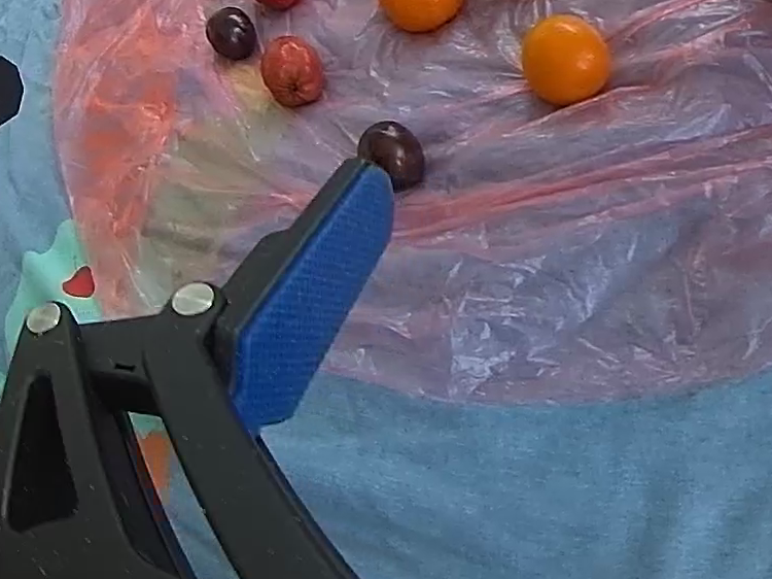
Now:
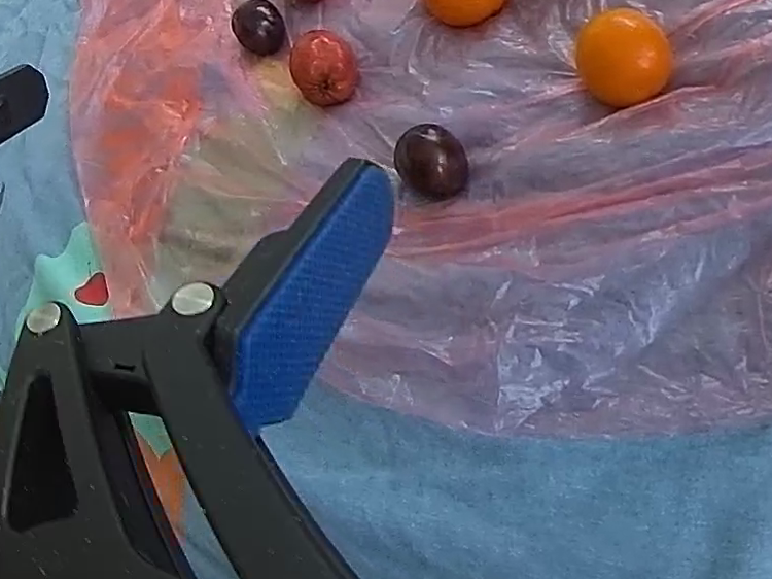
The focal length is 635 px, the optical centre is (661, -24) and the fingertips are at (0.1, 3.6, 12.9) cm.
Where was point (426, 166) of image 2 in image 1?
[385, 160]
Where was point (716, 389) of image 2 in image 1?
[648, 360]
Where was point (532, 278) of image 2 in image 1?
[481, 259]
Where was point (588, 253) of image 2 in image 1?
[530, 236]
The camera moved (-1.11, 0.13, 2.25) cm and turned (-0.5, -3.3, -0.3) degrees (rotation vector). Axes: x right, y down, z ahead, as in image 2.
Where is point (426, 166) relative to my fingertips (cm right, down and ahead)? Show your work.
Match in image 1: (385, 160)
Lens distortion: too large to triangulate
Depth ~ 21.2 cm
Right of the camera ~ -8.5 cm
Down from the camera ~ 6.9 cm
From the fingertips = (right, down, depth) - fingertips = (-8.5, 6.9, 21.2) - (0.1, 3.6, 12.9) = (-8.6, 3.3, 8.3) cm
Is that point where the fingertips would close? no
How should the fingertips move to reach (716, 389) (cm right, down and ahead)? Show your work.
Match in image 1: (648, 360)
Lens distortion: too large to triangulate
Depth ~ 15.7 cm
Right of the camera ~ 1.6 cm
Down from the camera ~ 12.1 cm
From the fingertips = (right, down, depth) - fingertips = (1.6, 12.1, 15.7) - (0.1, 3.6, 12.9) = (1.5, 8.5, 2.8) cm
Is that point where the fingertips would close? no
